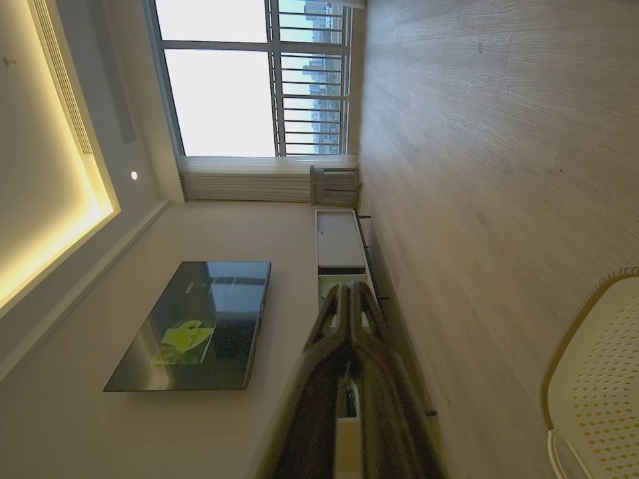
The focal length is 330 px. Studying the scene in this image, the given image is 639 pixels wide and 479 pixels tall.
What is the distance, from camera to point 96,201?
348.0 cm

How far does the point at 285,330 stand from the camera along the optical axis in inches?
88.23

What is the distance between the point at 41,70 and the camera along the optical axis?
298.5cm

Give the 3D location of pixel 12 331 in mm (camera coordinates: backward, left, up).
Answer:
(-2339, 2070, -624)

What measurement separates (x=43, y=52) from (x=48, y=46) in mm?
78

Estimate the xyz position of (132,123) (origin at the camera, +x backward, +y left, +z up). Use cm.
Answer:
(-402.0, 217.9, 135.5)

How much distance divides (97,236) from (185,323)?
1.705 meters

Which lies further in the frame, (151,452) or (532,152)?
(151,452)

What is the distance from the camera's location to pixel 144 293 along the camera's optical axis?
2.704 metres

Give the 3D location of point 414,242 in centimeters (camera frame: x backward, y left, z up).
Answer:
(-171.3, -50.2, -1.9)

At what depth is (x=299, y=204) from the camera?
405.4 centimetres

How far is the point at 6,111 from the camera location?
2.648m

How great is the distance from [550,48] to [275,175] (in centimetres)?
353.1

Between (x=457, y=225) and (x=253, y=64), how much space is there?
3.790 m

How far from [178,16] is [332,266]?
146.56 inches

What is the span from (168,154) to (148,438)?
3388 millimetres

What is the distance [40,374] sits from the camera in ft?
6.748

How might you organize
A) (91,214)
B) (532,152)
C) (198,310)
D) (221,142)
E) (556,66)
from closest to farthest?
(556,66), (532,152), (198,310), (91,214), (221,142)

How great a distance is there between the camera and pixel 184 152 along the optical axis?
4639 mm

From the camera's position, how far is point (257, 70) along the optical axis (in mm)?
4085

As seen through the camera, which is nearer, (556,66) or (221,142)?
(556,66)

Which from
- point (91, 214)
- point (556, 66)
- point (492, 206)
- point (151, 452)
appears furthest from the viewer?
point (91, 214)

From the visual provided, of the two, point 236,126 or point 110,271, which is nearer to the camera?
point 110,271
